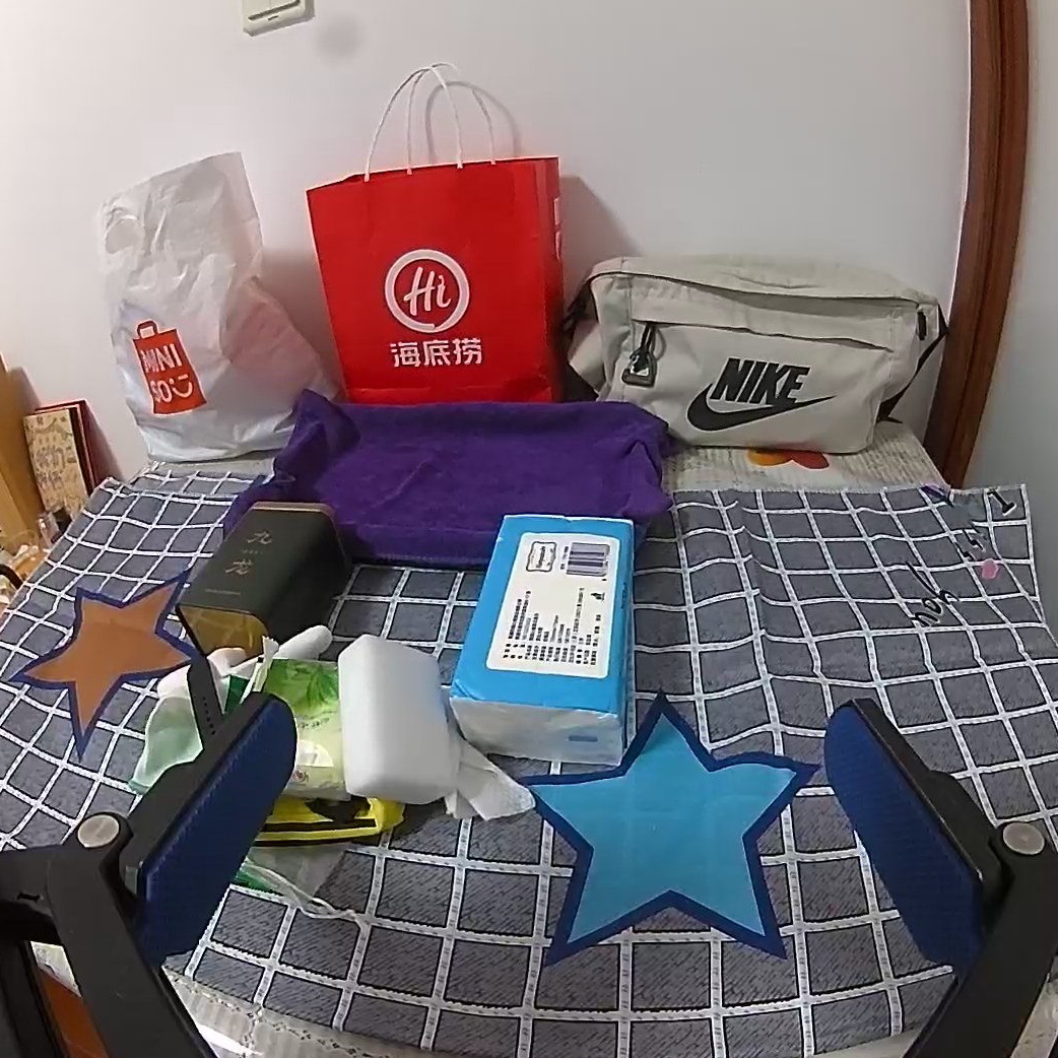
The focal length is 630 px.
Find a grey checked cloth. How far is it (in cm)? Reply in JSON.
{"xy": [777, 606], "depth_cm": 42.1}
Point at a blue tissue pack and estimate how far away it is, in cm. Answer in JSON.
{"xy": [545, 661], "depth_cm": 32.5}
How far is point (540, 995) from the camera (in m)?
0.23
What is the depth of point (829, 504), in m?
0.53
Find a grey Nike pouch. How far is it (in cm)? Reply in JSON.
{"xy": [737, 349], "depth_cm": 55.5}
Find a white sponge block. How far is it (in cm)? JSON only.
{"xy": [393, 702], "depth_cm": 29.6}
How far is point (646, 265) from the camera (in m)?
0.55
